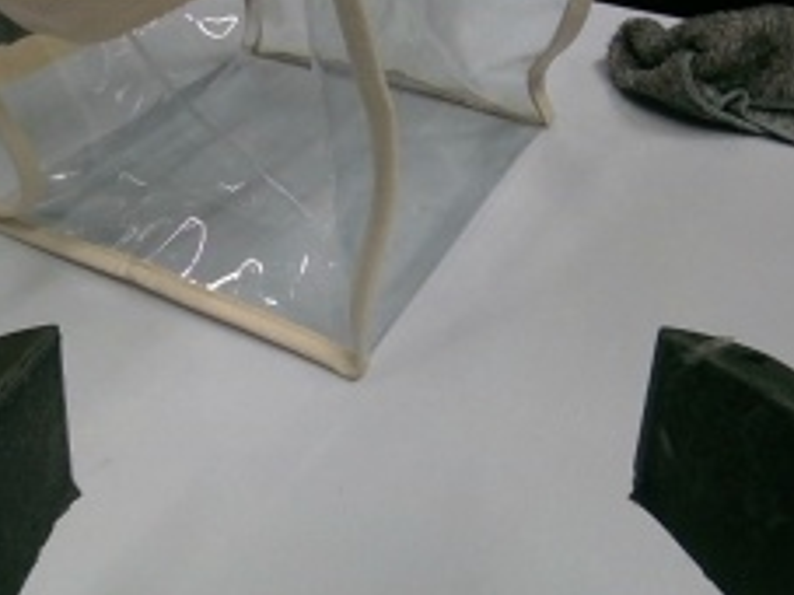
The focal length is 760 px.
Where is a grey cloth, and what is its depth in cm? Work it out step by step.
Location: (760, 68)
Endpoints: (752, 132), (783, 6)
Size in pixels = √((783 - 752)² + (132 - 6)²) = 130 px
Physical size ≈ 7.8 cm
Depth = focal length · physical size / size in pixels = 760 · 7.8 / 130 = 45.6 cm
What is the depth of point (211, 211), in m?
0.375
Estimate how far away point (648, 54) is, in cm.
47.6
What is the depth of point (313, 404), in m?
0.285
